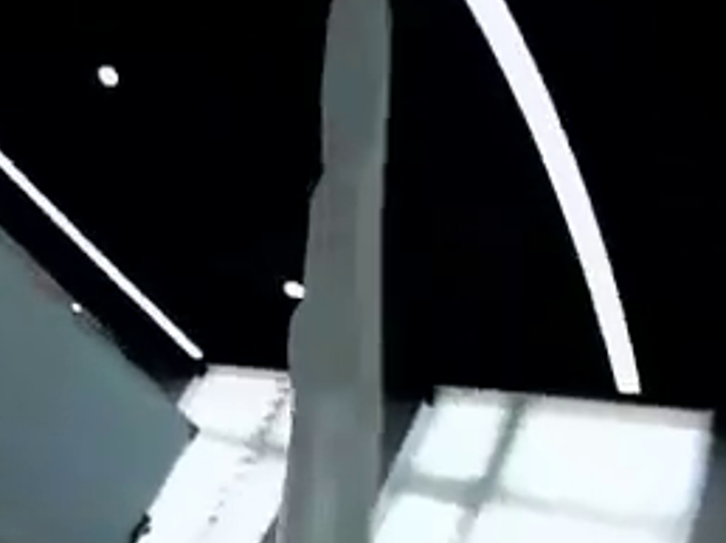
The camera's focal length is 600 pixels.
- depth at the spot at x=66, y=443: 127 centimetres
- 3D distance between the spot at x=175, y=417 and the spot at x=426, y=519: 185 centimetres
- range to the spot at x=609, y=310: 224 centimetres
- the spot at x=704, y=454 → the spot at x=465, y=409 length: 143 centimetres
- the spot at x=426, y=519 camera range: 294 centimetres
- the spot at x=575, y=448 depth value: 285 centimetres
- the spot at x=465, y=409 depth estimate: 338 centimetres
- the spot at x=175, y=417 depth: 157 centimetres
